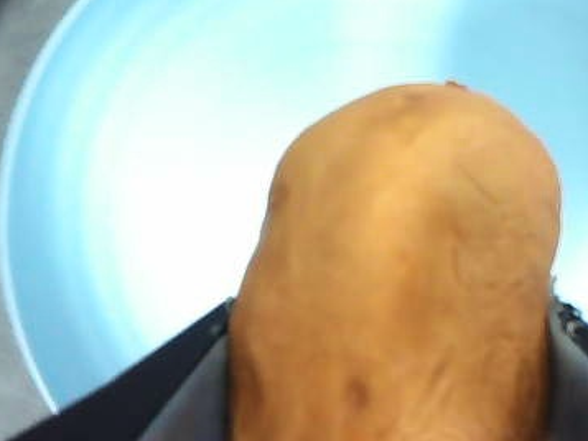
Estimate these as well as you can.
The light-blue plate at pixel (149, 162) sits 22.9 centimeters from the camera.
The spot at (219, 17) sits 21.6 centimeters from the camera.
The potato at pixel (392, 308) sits 10.0 centimeters from the camera.
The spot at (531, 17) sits 20.5 centimeters from the camera.
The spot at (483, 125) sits 11.0 centimeters from the camera.
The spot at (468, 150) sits 10.7 centimeters from the camera.
